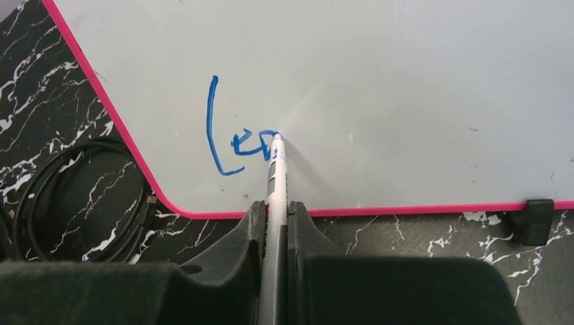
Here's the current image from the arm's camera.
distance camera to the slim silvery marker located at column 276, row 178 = 15.6 centimeters.
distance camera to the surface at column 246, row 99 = 18.6 centimeters.
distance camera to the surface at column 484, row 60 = 15.0 centimeters.
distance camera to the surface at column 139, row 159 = 22.7 centimeters.
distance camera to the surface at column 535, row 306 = 19.4 centimeters.
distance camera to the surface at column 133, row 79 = 19.2 centimeters.
